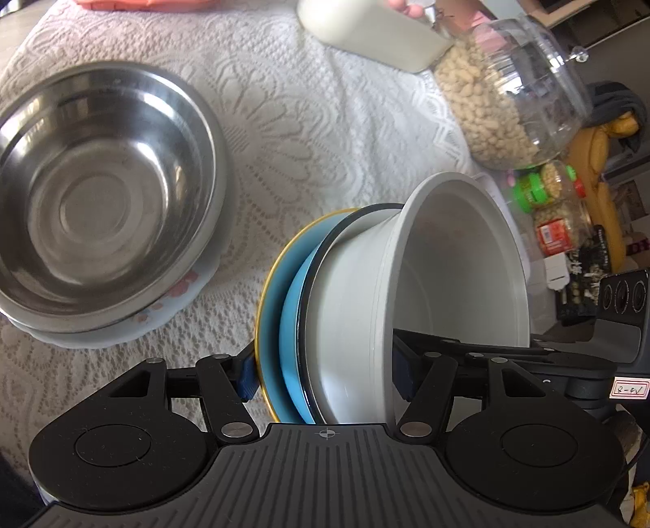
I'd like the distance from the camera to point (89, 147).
0.159 metres
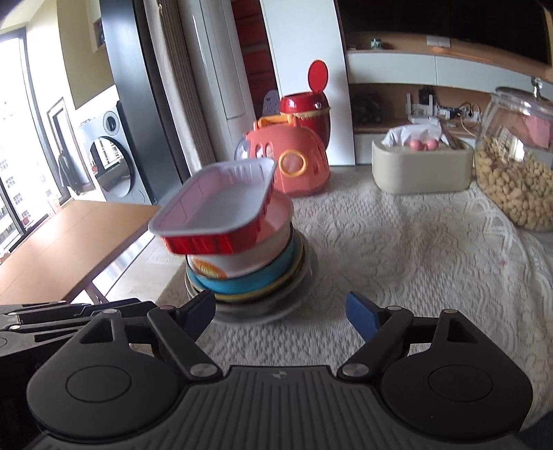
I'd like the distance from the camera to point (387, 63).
1.219 metres
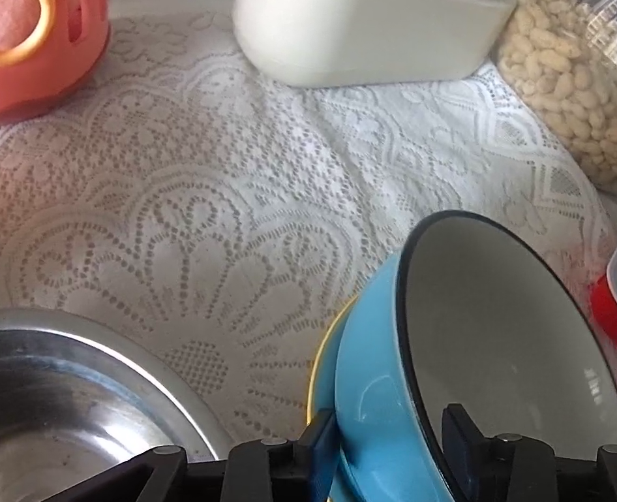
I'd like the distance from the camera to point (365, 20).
0.327 metres
